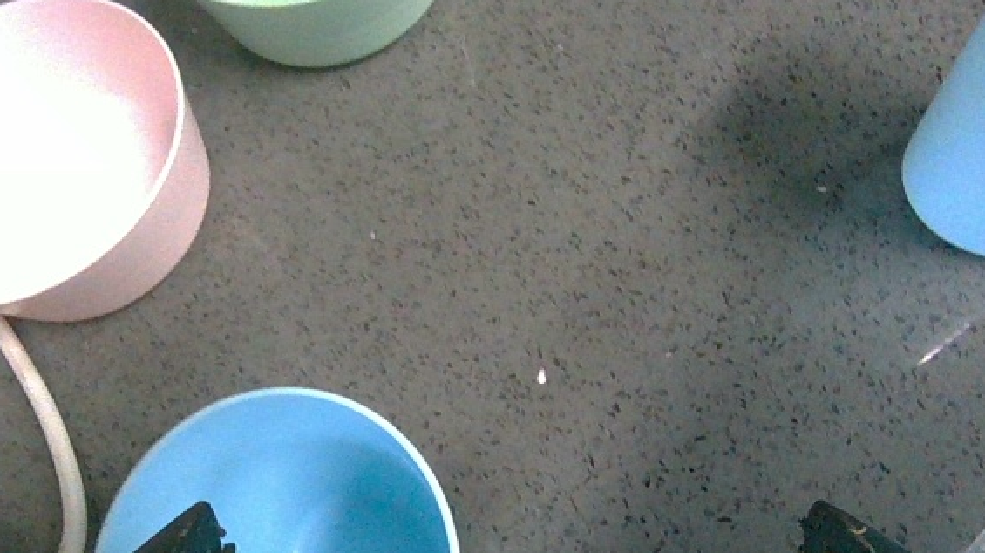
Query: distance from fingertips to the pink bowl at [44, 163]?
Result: The gap between the jaw tips and the pink bowl at [44, 163] is about 26.2 cm.
